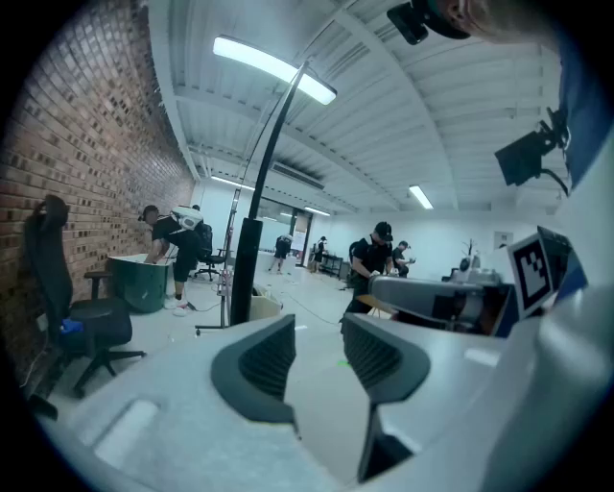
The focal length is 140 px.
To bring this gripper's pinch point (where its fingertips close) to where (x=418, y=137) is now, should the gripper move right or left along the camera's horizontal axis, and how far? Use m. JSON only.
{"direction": "right", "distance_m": 1.299}

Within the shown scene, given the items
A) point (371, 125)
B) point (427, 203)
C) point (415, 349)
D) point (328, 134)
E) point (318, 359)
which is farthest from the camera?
point (427, 203)

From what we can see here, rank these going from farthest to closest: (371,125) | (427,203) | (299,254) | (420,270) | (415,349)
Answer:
1. (299,254)
2. (420,270)
3. (427,203)
4. (371,125)
5. (415,349)

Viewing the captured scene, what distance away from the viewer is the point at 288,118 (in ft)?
5.01

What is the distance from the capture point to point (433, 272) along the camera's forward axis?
2.52 metres

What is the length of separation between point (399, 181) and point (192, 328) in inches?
145.74

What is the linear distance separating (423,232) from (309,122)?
10.390 feet

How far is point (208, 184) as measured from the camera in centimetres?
314.3

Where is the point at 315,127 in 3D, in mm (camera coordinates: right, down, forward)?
(64, -1589, 1628)

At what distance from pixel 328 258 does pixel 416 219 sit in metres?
2.53

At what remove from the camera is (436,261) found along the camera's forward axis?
98.51 inches

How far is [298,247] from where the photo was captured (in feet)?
12.30

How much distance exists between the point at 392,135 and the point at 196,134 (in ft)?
10.32

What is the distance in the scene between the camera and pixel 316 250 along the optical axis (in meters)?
3.80

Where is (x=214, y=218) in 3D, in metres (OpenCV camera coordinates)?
(-2.459, -0.685, 3.278)

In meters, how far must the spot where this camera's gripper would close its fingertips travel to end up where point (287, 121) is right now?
2.28

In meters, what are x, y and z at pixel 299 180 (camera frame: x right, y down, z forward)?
(-0.215, -1.323, 2.779)

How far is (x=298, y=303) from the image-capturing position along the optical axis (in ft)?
7.07

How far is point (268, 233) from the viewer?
361.6cm

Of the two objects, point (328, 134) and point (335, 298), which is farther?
point (335, 298)

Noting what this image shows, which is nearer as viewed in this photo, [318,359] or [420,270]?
[318,359]

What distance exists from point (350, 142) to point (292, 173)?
1.27 m

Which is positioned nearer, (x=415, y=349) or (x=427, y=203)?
(x=415, y=349)

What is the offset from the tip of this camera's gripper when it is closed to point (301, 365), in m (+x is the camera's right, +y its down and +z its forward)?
(-0.081, 0.961, 0.900)

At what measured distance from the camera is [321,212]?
385.3cm

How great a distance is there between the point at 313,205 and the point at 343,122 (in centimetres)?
259.5

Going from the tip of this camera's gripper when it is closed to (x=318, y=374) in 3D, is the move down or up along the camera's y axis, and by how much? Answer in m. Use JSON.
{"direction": "down", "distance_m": 0.997}
